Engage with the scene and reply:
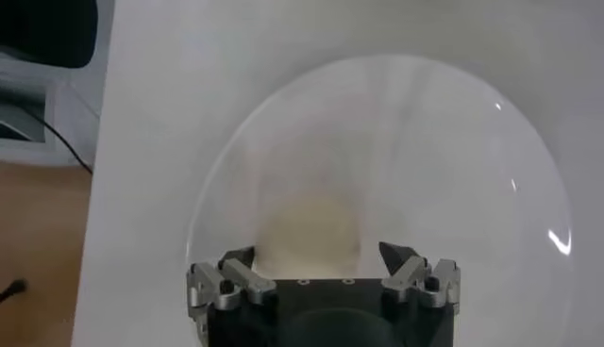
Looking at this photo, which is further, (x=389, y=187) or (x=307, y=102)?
(x=389, y=187)

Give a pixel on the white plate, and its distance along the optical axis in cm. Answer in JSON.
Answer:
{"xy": [425, 141], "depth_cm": 25.2}

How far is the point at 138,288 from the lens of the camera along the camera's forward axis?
0.741 feet

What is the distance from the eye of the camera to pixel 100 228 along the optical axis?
222 millimetres

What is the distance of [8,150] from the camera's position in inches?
26.20

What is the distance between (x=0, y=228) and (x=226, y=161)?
1.01 meters

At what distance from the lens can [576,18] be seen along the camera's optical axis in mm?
289

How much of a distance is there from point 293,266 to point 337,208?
0.06 m

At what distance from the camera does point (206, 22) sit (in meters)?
0.23

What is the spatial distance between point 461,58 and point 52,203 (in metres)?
1.04

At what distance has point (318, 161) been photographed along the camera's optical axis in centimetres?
23.8

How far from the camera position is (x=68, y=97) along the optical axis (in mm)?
664

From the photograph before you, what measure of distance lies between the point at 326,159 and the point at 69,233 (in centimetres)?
93.9

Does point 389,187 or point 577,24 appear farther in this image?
point 577,24

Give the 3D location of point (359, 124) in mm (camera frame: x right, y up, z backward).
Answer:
(42, 42, -241)

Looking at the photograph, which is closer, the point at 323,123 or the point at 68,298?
the point at 323,123

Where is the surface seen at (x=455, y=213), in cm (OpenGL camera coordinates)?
(12.8, -2.9, -26.2)

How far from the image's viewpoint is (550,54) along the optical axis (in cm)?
28.5
